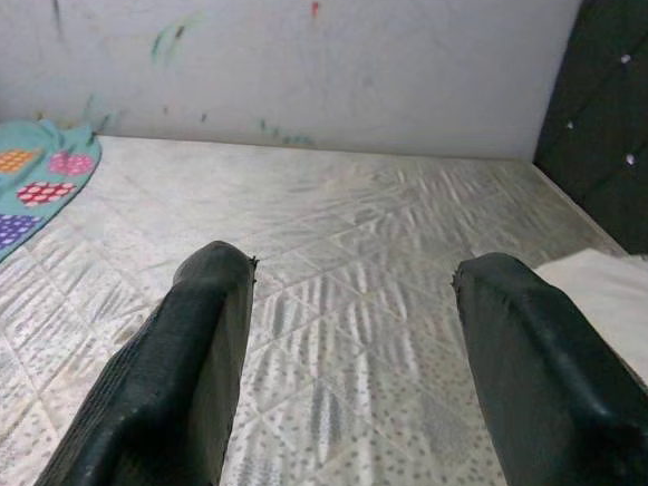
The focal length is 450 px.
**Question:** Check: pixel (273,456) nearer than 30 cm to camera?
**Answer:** No

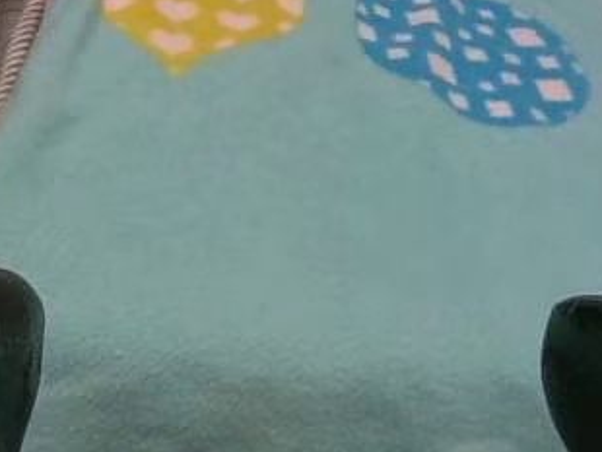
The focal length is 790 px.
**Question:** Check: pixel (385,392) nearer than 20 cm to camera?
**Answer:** No

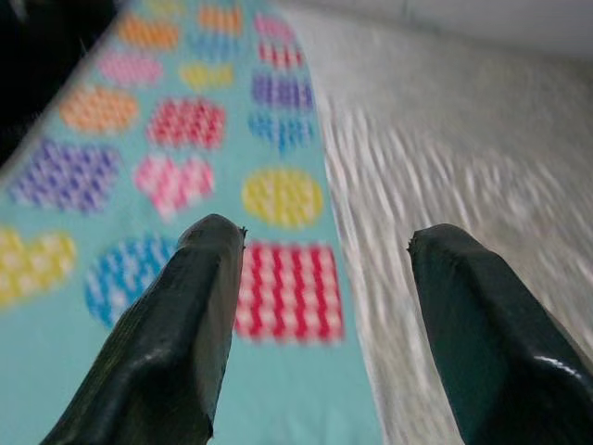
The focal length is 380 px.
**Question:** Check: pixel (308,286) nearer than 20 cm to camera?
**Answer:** No

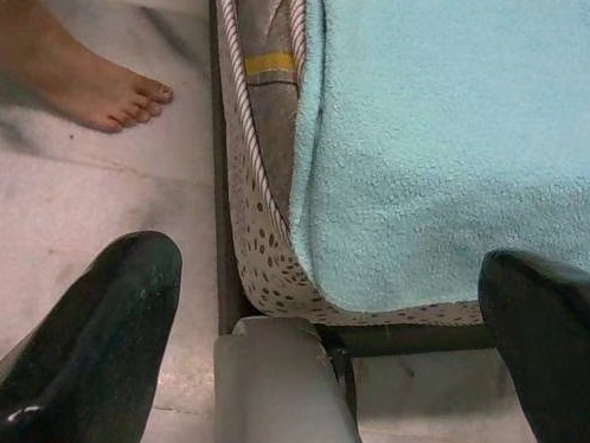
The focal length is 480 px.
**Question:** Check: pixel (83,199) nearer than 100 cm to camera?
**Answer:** Yes

